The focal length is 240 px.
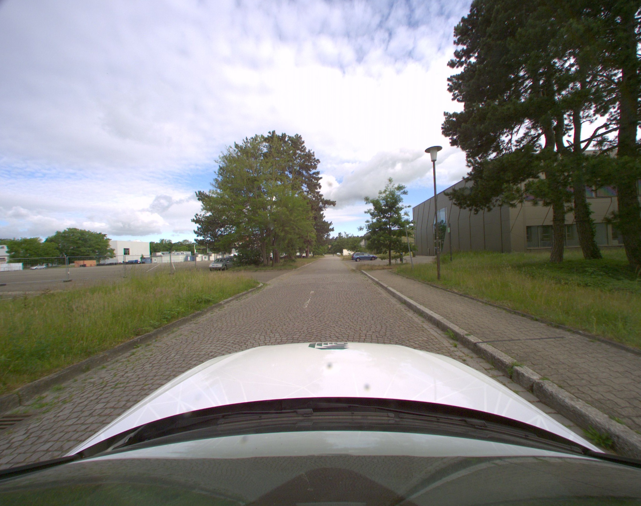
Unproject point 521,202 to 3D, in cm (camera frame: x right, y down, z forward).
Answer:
(736, -180, 898)

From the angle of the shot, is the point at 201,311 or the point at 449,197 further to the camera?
the point at 449,197

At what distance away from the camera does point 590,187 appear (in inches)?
302

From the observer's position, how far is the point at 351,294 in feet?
30.0

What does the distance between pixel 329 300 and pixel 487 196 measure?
9.45 m

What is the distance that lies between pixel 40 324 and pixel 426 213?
46308 millimetres

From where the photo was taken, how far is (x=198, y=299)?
7.76m

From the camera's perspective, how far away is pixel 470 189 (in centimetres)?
1383

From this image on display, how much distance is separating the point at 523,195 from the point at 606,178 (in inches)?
80.2

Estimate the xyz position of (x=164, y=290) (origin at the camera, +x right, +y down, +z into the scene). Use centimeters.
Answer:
(-452, 109, 676)

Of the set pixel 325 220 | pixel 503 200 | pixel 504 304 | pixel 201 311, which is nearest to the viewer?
pixel 504 304

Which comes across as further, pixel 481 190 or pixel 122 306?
pixel 481 190

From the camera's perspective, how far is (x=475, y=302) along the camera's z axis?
20.0ft

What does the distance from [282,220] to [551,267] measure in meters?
18.7

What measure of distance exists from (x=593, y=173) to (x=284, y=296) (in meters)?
10.9

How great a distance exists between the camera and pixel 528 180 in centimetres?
904

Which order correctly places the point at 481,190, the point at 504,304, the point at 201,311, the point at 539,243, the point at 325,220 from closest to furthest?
1. the point at 504,304
2. the point at 201,311
3. the point at 481,190
4. the point at 539,243
5. the point at 325,220

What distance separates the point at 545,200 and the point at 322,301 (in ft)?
31.3

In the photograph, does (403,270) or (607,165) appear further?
(403,270)

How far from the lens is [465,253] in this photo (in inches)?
891

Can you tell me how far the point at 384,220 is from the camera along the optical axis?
2161 cm

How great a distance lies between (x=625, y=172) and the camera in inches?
270

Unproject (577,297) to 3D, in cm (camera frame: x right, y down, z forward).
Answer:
(575, 103, 547)
